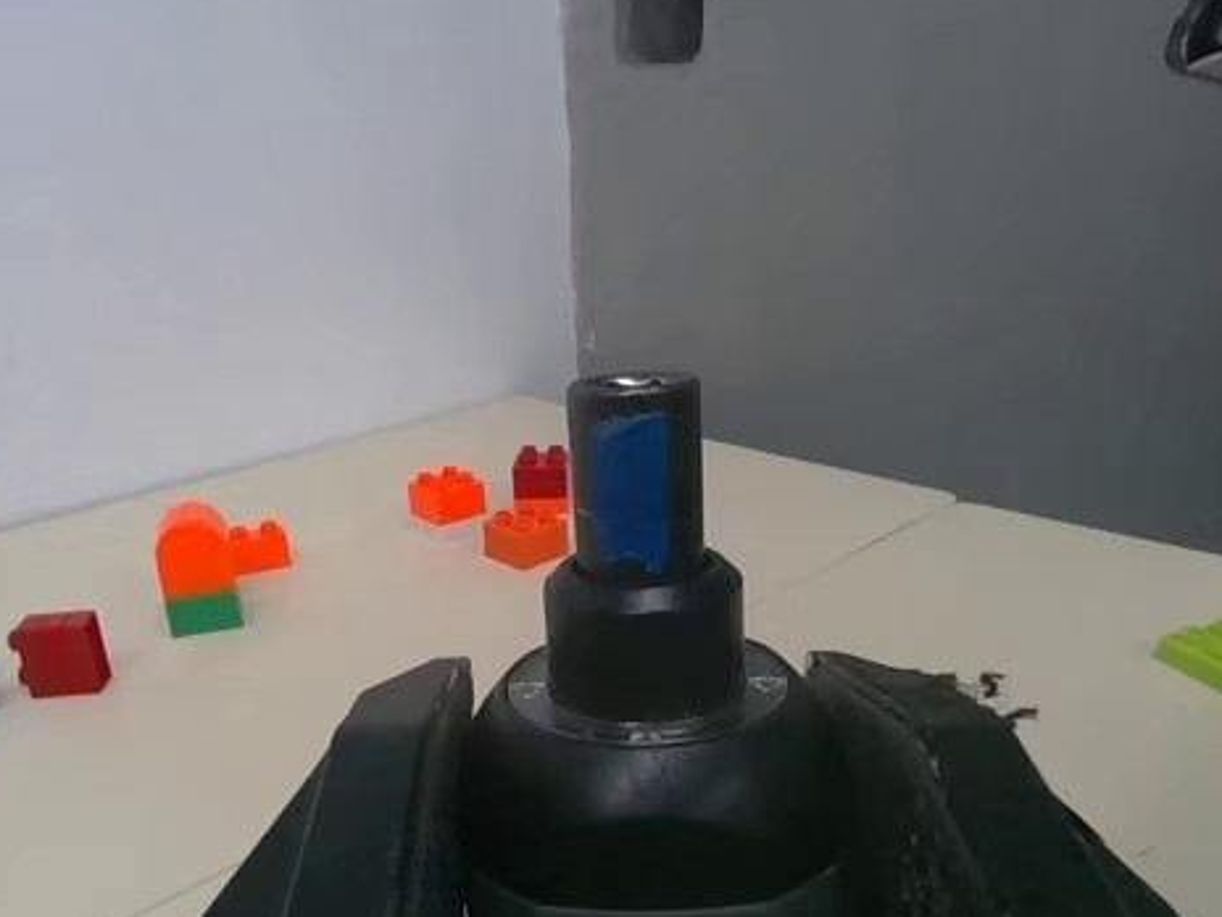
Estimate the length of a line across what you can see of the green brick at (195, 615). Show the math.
True size ≈ 3.1 cm
Edge pixels: (170, 619), (240, 609)
Size in pixels = √((240 - 170)² + (619 - 609)²) = 71 px
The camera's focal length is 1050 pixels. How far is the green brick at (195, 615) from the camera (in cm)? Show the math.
Distance = focal length × true size / size in pixels = 1050 × 3.1 / 71 = 45.8 cm
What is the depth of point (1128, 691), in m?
0.374
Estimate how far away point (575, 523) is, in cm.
8.2
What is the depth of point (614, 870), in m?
0.077
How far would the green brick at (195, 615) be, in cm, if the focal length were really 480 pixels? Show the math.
Distance = focal length × true size / size in pixels = 480 × 3.1 / 71 = 21.0 cm
